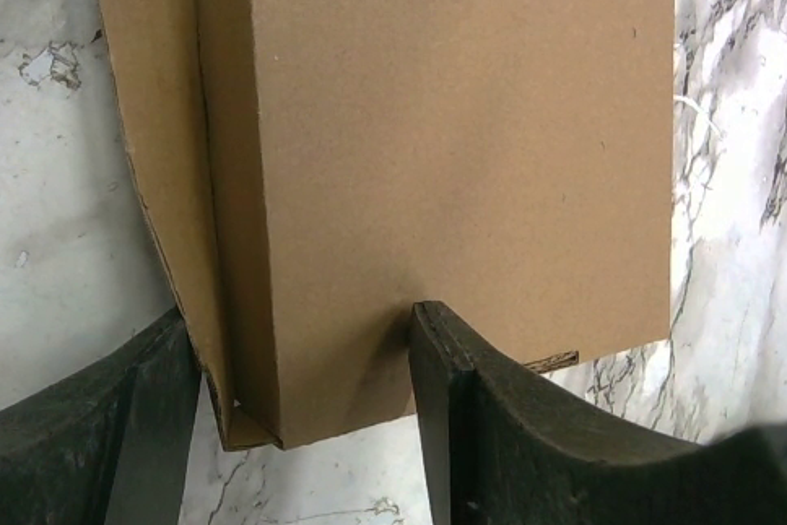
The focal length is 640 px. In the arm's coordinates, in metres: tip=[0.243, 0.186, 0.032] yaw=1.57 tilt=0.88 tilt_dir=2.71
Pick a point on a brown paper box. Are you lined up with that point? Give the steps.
Brown paper box: pixel (431, 34)
Going straight down, the gripper lands at: (305, 312)
Gap right in the image ≈ 0.027 m
Gap up in the image ≈ 0.064 m
Image right, in the arm's axes = (cos(yaw), sin(yaw)) = (cos(1.57), sin(1.57)) = (0.001, 1.000)
Image up, in the arm's axes = (-sin(yaw), cos(yaw)) = (-1.000, 0.001)
Move = gap right · image right + gap up · image up = 0.027 · (0.001, 1.000) + 0.064 · (-1.000, 0.001) = (-0.064, 0.027) m
Goal = tip + move = (0.243, 0.186) + (-0.064, 0.027) = (0.179, 0.213) m
Length of the move = √((-0.064)² + 0.027²) = 0.069 m
Lined up (within 0.02 m)? 0.069 ≥ 0.02, so no
